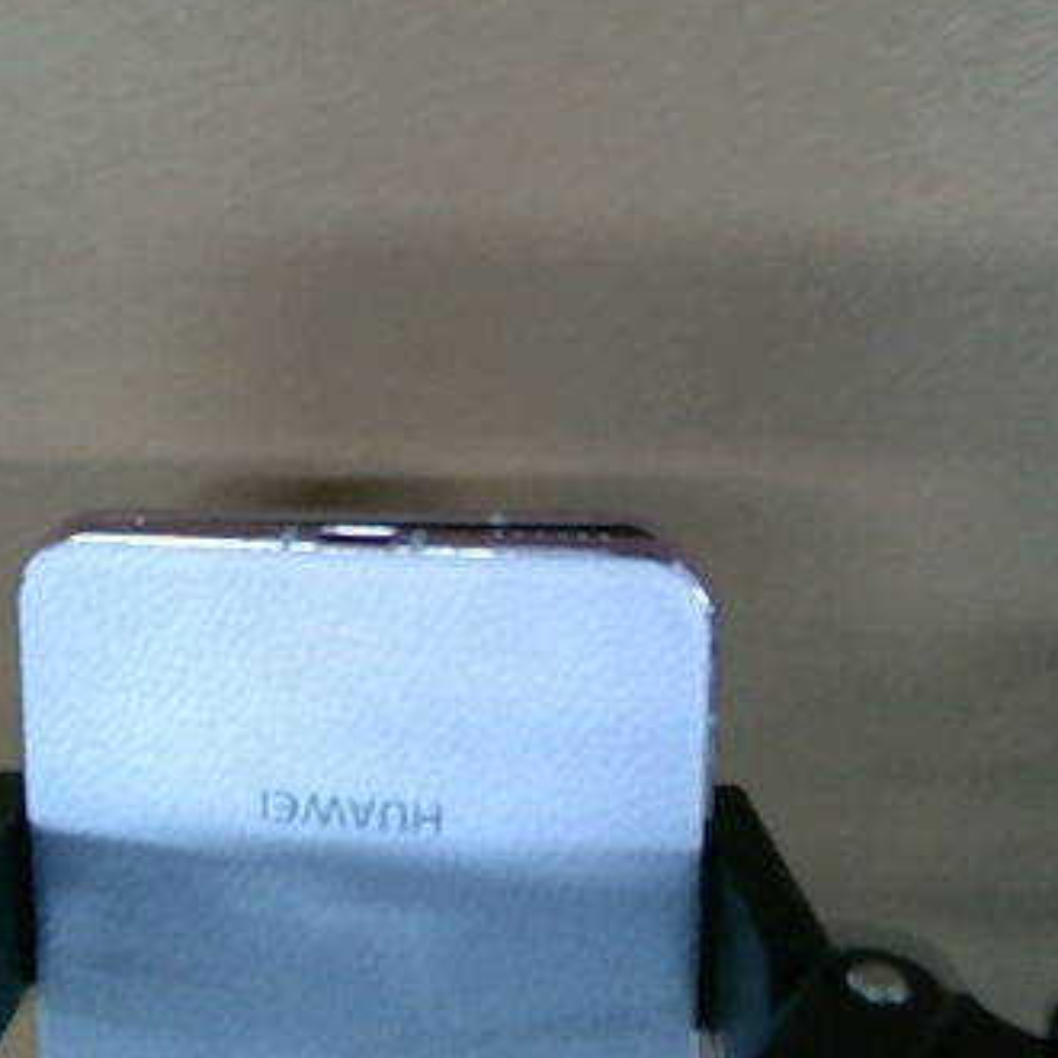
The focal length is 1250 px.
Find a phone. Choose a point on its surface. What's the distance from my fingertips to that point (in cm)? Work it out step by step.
Where the fingertips would meet: pixel (381, 825), depth ≈ 16.4 cm
Phone: pixel (373, 771), depth ≈ 13.3 cm
Forward = object depth - fingertip depth = 13.3 - 16.4 = -3.1 cm
Right of the fingertips ≈ 0.1 cm
Down from the fingertips ≈ -1.7 cm
Straight-line distance = sqrt(forward^2 + right^2 + down^2) = sqrt((-3.1)^2 + 0.1^2 + (-1.7)^2) = 3.5 cm
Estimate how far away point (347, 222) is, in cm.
17.9
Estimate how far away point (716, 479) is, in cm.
18.8
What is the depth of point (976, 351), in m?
0.186
